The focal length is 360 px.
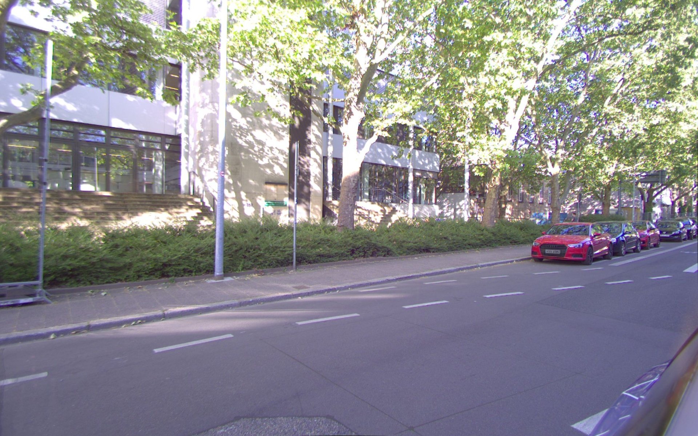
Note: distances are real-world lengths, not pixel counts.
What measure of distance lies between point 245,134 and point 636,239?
18371 millimetres

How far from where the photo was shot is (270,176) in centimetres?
1786

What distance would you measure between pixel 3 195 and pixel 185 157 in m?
6.25

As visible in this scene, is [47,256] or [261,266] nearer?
[47,256]

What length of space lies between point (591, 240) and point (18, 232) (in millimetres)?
15808

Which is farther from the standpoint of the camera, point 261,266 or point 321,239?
point 321,239

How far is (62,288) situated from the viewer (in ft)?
20.9

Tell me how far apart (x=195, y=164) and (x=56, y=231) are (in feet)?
31.9

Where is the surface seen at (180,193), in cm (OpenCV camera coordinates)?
(-726, -86, 1595)

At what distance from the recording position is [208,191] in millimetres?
16517

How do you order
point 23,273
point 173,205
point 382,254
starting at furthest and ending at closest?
point 173,205, point 382,254, point 23,273

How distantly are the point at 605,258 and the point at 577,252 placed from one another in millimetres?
2603

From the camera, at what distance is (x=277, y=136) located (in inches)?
713

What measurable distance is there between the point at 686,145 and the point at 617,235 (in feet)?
70.6

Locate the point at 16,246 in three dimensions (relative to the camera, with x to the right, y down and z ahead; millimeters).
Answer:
(-6077, 582, 6701)

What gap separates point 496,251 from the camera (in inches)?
572

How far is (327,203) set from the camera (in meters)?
21.0

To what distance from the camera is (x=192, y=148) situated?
56.3 feet

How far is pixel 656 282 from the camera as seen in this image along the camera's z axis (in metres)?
8.31

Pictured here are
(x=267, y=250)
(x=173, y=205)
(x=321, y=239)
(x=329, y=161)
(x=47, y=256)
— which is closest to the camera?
(x=47, y=256)

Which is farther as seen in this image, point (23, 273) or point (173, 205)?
point (173, 205)

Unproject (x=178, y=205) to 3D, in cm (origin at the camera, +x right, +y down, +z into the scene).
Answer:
(-686, -32, 1496)

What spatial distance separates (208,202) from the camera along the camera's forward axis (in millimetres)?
16558
